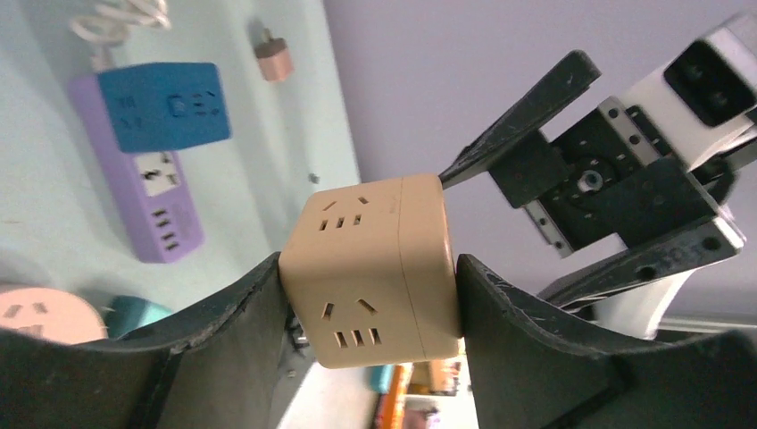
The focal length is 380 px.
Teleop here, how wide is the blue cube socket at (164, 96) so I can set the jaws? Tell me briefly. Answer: In reality, the blue cube socket at (164, 96) is 0.057 m wide.
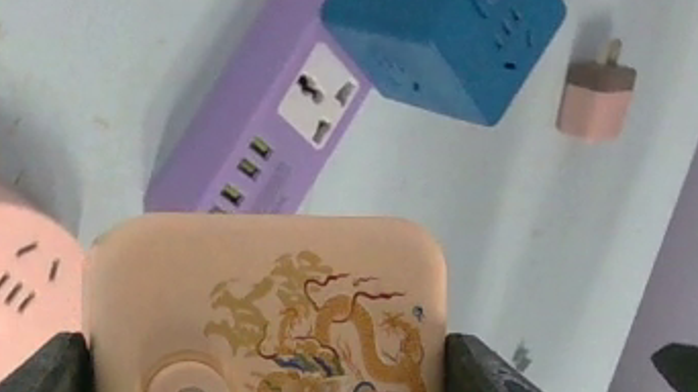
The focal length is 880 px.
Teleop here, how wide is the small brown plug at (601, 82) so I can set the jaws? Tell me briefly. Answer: In reality, the small brown plug at (601, 82) is 0.042 m wide.
